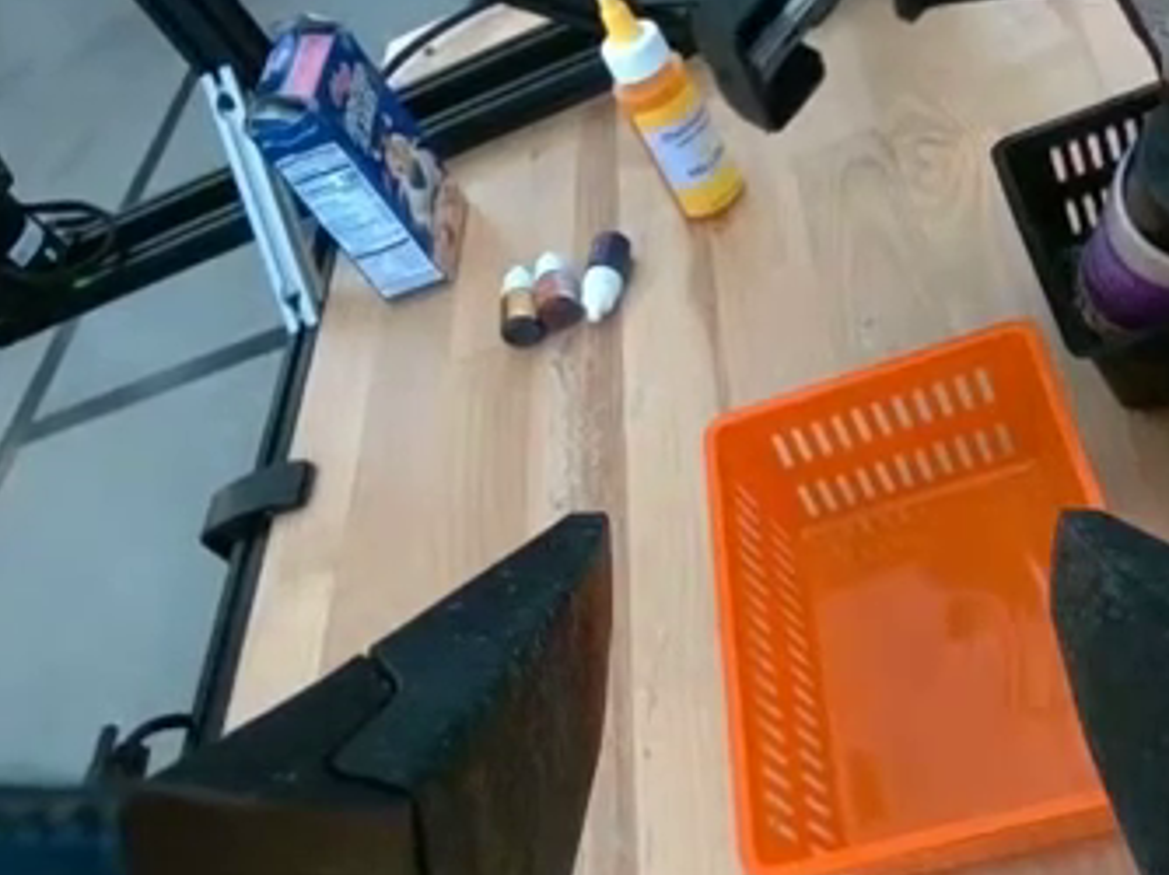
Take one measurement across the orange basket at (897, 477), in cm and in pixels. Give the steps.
Actual size ~ 15.0 cm
Opposite edges: (894, 361), (935, 867)
Size in the image = sqrt((935 - 894)**2 + (867 - 361)**2) = 508 px
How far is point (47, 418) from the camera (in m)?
2.44
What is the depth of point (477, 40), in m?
0.74
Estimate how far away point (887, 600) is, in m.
0.38
